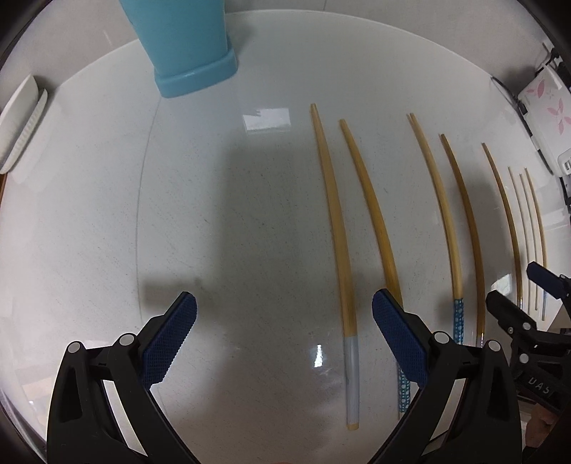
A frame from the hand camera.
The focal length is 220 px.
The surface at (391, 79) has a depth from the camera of 6.6 inches.
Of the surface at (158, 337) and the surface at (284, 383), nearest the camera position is the surface at (158, 337).
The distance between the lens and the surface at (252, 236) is 5.1 inches.
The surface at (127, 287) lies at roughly 4.7 inches from the camera.
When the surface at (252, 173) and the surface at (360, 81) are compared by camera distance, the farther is the surface at (360, 81).
